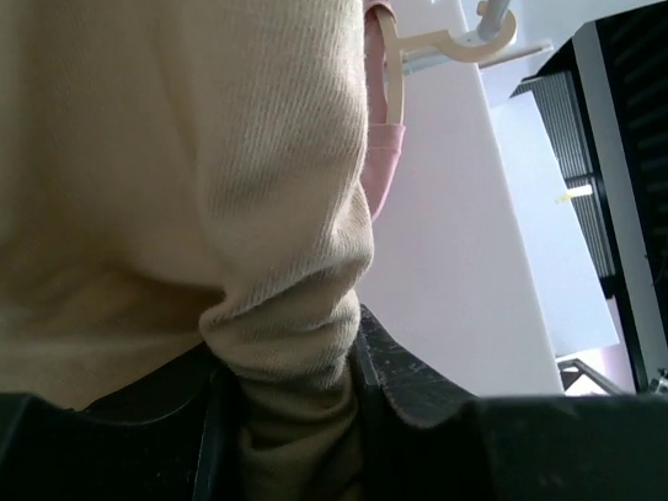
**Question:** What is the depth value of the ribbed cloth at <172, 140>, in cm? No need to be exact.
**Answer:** The camera is 9cm from the ribbed cloth at <172, 140>.

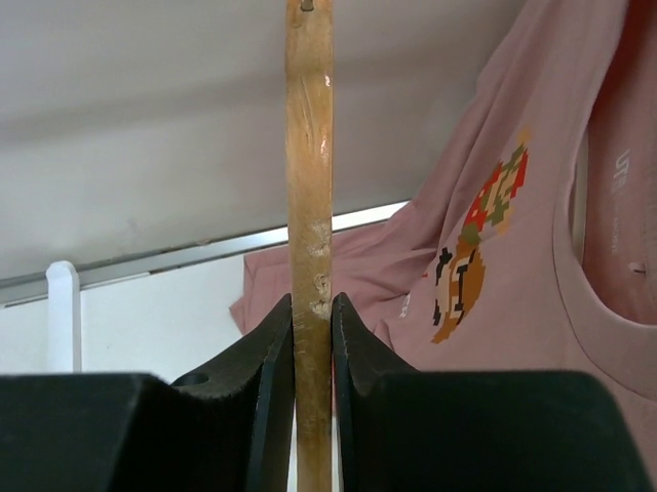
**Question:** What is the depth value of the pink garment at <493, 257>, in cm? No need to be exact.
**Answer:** The camera is 30cm from the pink garment at <493, 257>.

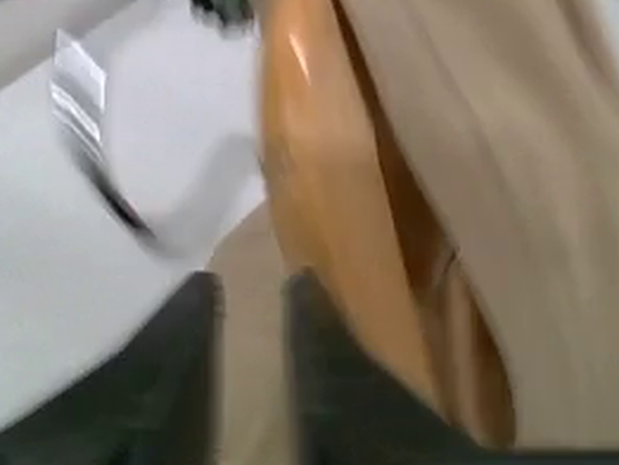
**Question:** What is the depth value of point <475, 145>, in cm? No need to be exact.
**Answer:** The camera is 23cm from point <475, 145>.

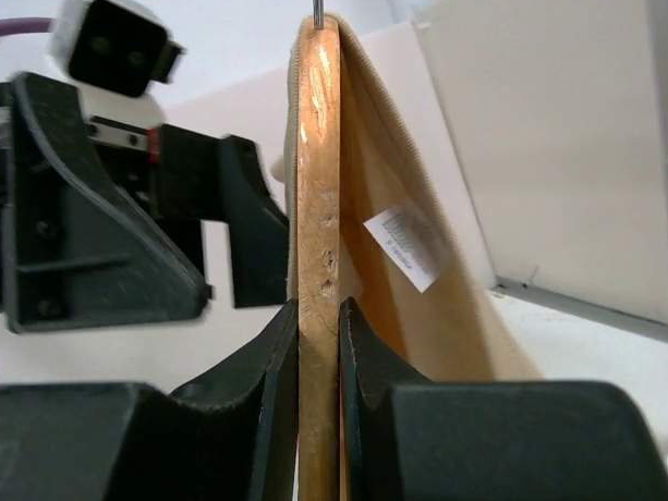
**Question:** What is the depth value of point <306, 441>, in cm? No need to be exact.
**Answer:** The camera is 11cm from point <306, 441>.

